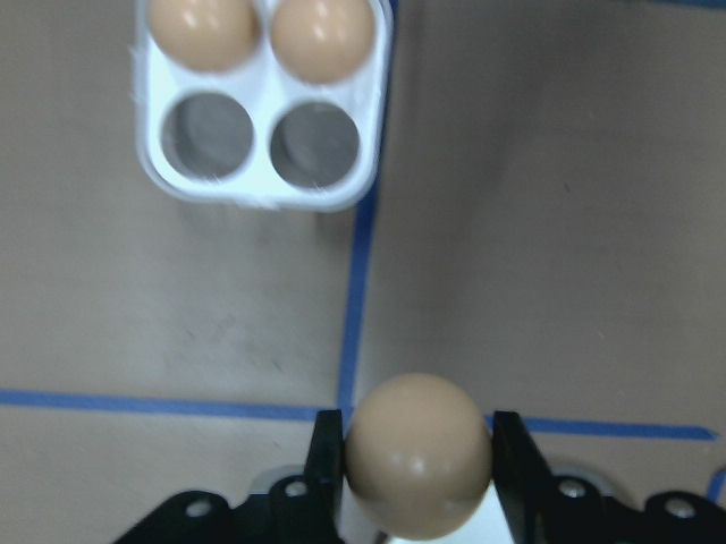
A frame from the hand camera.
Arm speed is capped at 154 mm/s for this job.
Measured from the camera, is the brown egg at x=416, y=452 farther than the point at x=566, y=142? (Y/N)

N.

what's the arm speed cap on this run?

It's capped at 154 mm/s.

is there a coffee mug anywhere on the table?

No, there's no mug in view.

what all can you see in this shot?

Brown eggs, a white tray with round holes, black gripper fingers, blue lines on a greyish-brown surface, and something white partly hidden at the bottom.

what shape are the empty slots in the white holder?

They're round.

